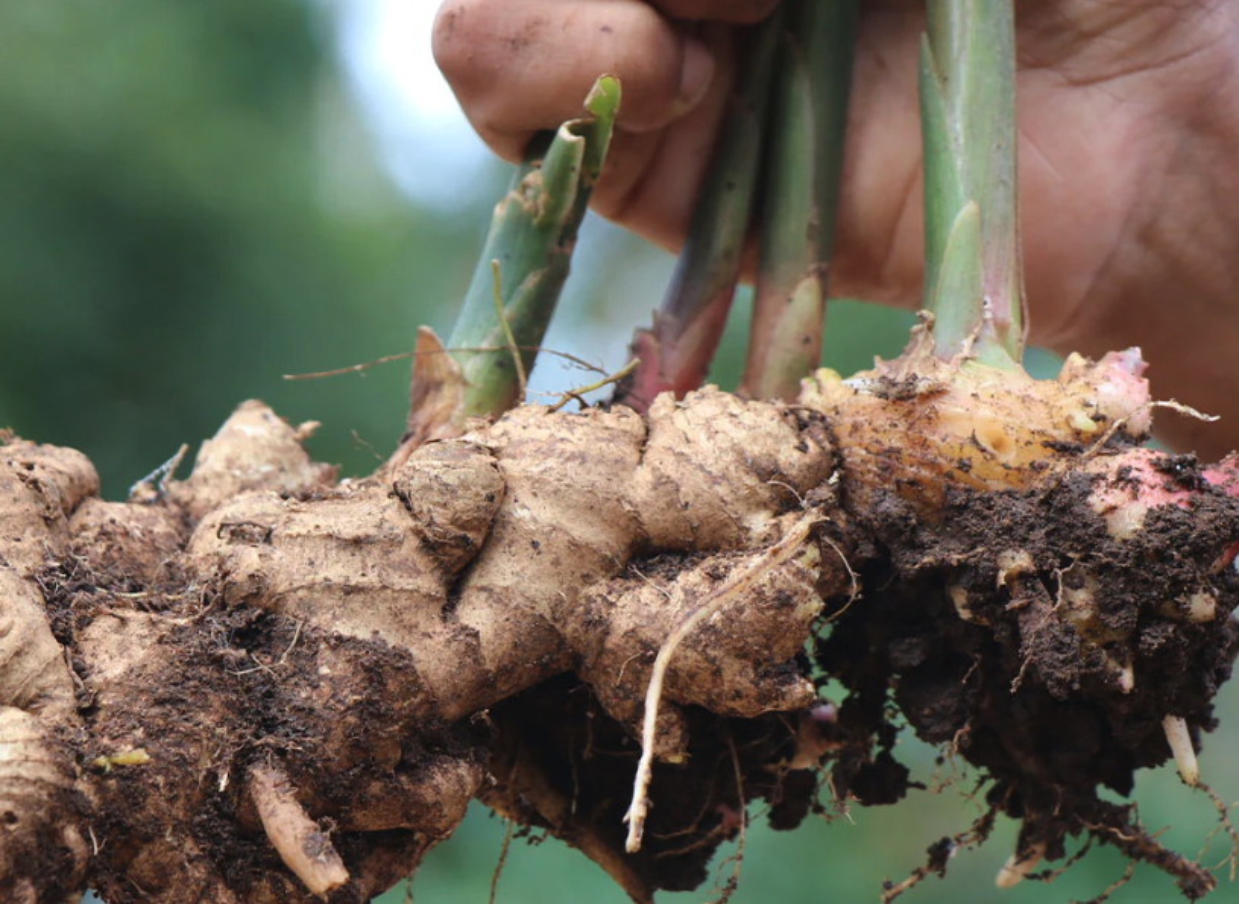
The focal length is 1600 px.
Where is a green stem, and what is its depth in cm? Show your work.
Position in the image: (709, 240)
Edge pixels: (646, 407), (782, 6)
Size in pixels = sqrt((782 - 646)^2 + (407 - 6)^2) = 423 px
True size ≈ 5.9 cm
Depth = focal length * true size / size in pixels = 1600 * 5.9 / 423 = 22.3 cm
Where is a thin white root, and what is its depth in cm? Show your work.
Position in the image: (673, 646)
Edge pixels: (624, 847), (807, 515)
Size in pixels = sqrt((807 - 624)^2 + (847 - 515)^2) = 379 px
True size ≈ 4.1 cm
Depth = focal length * true size / size in pixels = 1600 * 4.1 / 379 = 17.3 cm
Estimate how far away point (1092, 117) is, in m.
0.228
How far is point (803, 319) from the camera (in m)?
0.212
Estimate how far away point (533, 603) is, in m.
0.179
